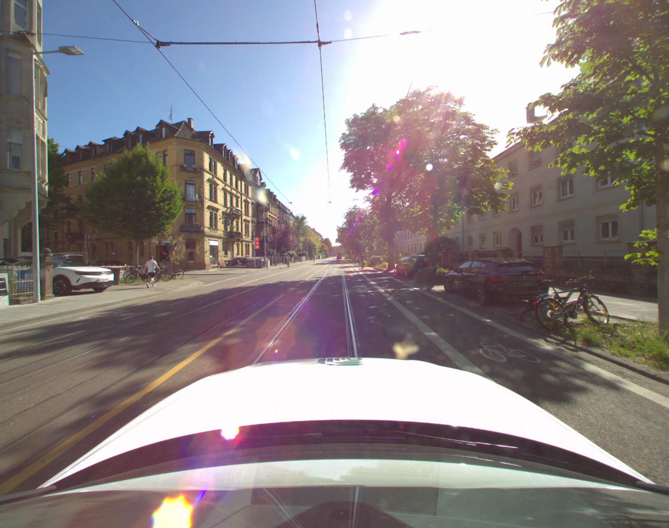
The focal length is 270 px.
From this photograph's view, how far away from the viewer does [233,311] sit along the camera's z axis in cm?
762

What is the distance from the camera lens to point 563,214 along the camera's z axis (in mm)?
18302

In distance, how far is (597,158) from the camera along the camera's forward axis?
201 inches

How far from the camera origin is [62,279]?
451 inches

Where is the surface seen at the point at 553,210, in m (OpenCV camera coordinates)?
(15.52, -3.76, 19.08)

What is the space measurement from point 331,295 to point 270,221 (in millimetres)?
50868

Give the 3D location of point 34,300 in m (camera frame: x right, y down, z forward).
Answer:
(-10.55, 1.27, 9.73)

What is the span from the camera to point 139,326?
6.24m

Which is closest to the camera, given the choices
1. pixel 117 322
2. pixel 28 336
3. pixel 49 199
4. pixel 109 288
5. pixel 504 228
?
pixel 28 336

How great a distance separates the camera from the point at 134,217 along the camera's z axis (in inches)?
689

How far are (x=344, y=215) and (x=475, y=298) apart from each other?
5863cm

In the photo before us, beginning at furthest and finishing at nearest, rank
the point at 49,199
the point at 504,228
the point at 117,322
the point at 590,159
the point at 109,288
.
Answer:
the point at 504,228, the point at 49,199, the point at 109,288, the point at 117,322, the point at 590,159

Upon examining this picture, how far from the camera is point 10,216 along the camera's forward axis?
13798mm

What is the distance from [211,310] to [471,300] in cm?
825

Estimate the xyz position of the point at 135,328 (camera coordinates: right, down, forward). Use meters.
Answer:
(-4.35, 1.40, 6.06)

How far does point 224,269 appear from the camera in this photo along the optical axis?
33420mm

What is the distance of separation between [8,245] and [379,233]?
82.7ft

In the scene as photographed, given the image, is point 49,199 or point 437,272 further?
point 49,199

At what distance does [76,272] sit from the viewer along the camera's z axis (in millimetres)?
11600

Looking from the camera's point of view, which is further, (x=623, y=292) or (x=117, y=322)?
(x=623, y=292)

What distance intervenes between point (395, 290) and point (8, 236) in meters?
20.7

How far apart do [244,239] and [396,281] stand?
37277mm
